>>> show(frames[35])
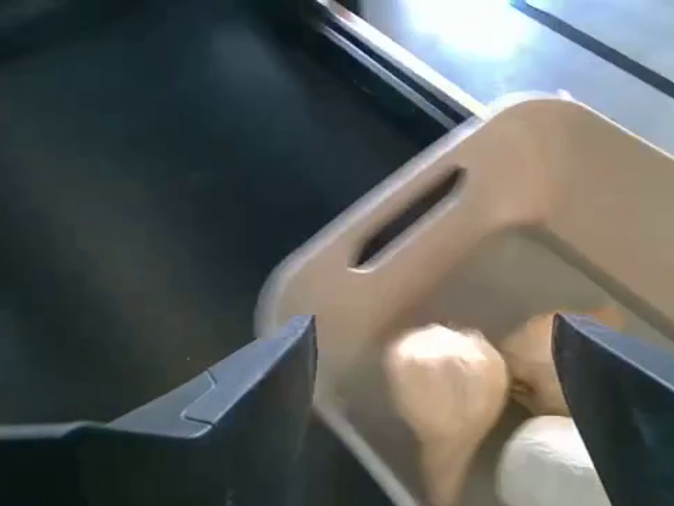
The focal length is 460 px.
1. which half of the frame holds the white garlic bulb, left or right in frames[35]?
Right.
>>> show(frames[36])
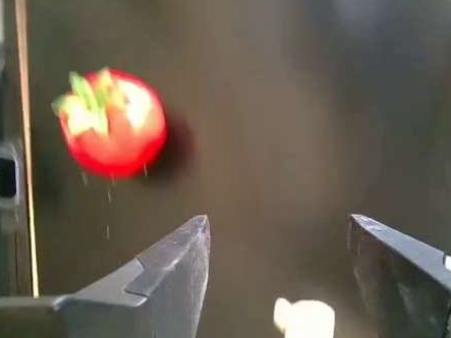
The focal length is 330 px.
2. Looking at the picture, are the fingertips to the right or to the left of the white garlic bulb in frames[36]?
Left.
